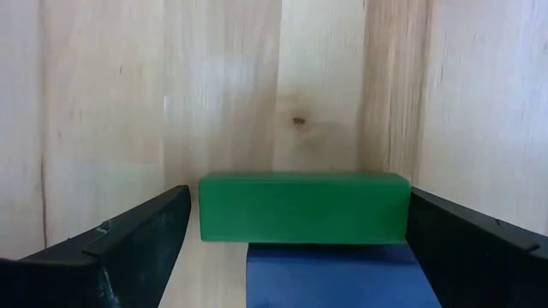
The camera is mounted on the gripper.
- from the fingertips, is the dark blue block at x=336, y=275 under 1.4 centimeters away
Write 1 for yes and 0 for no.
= 0
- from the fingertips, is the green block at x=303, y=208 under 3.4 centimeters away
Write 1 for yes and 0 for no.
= 1
